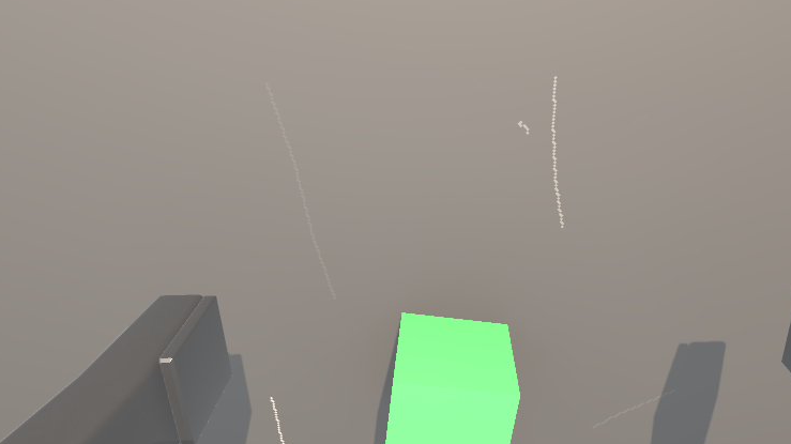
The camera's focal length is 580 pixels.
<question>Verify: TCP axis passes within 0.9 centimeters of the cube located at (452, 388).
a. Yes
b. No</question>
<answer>b. No</answer>
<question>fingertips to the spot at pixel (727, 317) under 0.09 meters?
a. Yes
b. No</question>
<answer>a. Yes</answer>
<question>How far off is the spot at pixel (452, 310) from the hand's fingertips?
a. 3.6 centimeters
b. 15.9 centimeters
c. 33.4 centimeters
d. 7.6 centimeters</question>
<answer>a. 3.6 centimeters</answer>
